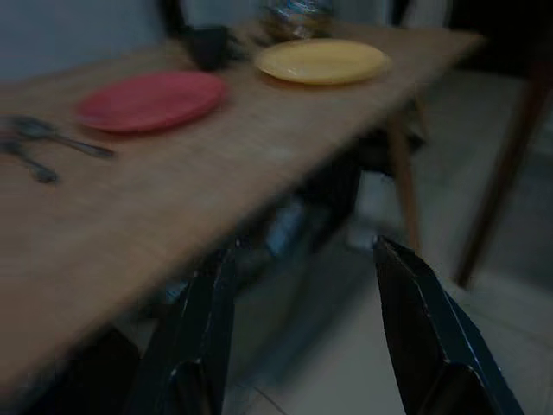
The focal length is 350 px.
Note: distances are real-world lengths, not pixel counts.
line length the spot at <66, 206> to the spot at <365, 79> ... 416 mm
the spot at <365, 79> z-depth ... 512 mm
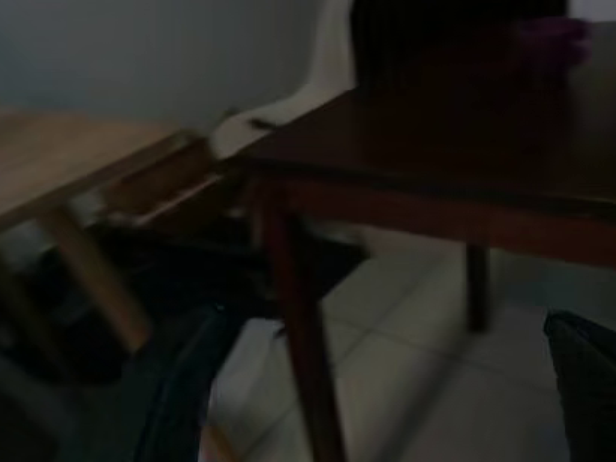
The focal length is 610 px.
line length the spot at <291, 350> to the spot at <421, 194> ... 317 mm
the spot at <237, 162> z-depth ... 646 mm
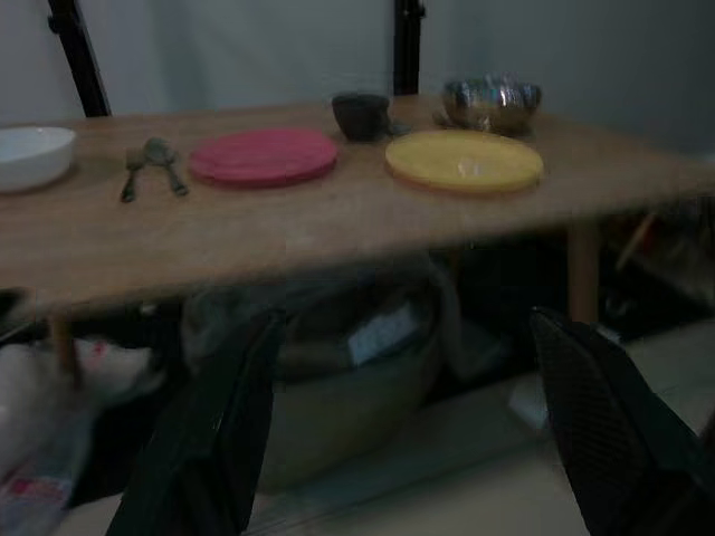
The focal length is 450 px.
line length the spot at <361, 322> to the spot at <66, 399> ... 614 mm
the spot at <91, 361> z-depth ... 940 mm
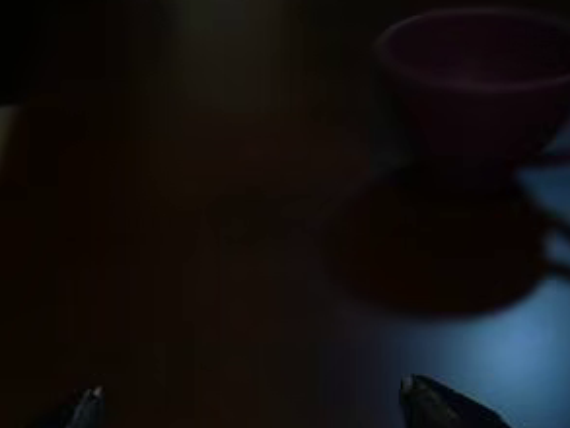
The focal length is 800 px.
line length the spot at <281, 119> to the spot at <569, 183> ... 150 mm
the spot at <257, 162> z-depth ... 405 mm
